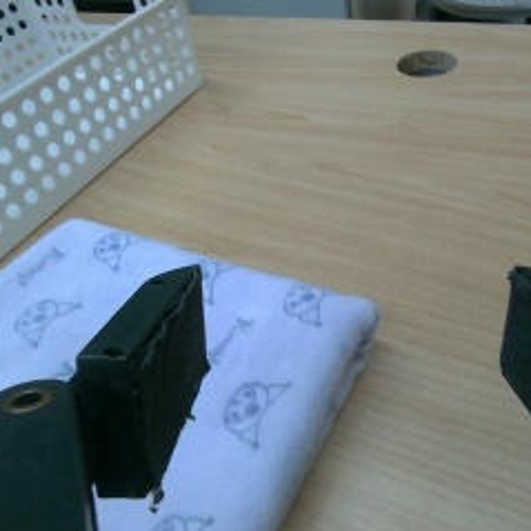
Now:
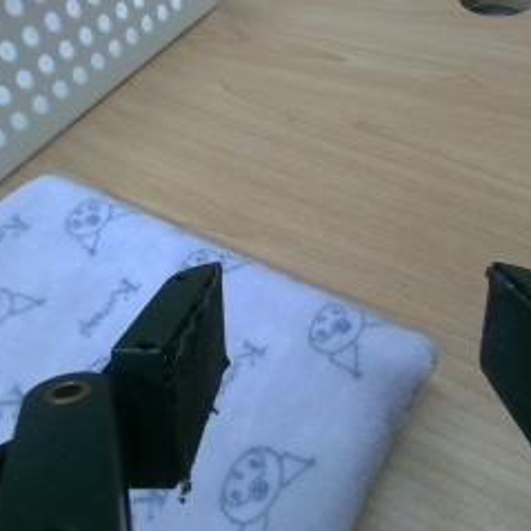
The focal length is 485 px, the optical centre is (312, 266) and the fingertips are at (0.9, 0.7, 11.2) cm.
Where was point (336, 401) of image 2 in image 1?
[304, 342]
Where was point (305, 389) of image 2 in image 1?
[282, 340]
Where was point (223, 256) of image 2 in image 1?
[216, 263]
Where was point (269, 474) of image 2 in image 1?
[259, 399]
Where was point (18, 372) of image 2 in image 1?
[67, 353]
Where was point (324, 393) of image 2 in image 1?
[295, 340]
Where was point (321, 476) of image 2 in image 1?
[295, 391]
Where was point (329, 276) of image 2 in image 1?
[302, 275]
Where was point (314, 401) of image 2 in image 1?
[289, 346]
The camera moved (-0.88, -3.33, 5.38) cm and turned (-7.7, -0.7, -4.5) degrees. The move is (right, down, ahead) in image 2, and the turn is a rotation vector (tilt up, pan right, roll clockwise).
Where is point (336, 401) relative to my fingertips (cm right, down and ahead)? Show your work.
In image 1: (304, 342)
Lens distortion: small
Corrected for the turn = (304, 342) rotated by (7.7, 0.7, 4.5) degrees = (307, 276)
Disparity in y = 276 − 401 = -125 px
Pixels from centre = 276 − 266 = 10 px
Depth = (focal length × move down − pixels from centre × move ahead) / disparity = (485 × (-3.33) − 10 × 5.38) / (-125) = (-1615.05 − 53.8) / (-125) = -1668.85 / (-125) = 13.4 cm
Right of the camera = (x − centre x) × depth / focal length = (336 − 312) × 13.4 / 485 = 0.7 cm
Down from the camera = (y − centre y) × depth / focal length = (401 − 266) × 13.4 / 485 = 3.7 cm
Offset = (right, down, depth) − fingertips = (0.7, 3.7, 13.4) − (0.9, 0.7, 11.2) = (-0.2, 3.0, 2.2) cm
Between the fingers? no
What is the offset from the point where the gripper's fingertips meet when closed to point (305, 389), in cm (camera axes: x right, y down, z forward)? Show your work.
In image 1: (282, 340)
Lens distortion: small
Corrected for the turn = (282, 340) rotated by (7.7, 0.7, 4.5) degrees = (285, 272)
Disparity in y = 272 − 389 = -117 px
Pixels from centre = 272 − 266 = 6 px
Depth = (focal length × move down − pixels from centre × move ahead) / disparity = (485 × (-3.33) − 6 × 5.38) / (-117) = (-1615.05 − 32.28) / (-117) = -1647.33 / (-117) = 14.1 cm
Right of the camera = (x − centre x) × depth / focal length = (305 − 312) × 14.1 / 485 = -0.2 cm
Down from the camera = (y − centre y) × depth / focal length = (389 − 266) × 14.1 / 485 = 3.6 cm
Offset = (right, down, depth) − fingertips = (-0.2, 3.6, 14.1) − (0.9, 0.7, 11.2) = (-1.1, 2.9, 2.9) cm
Between the fingers? no
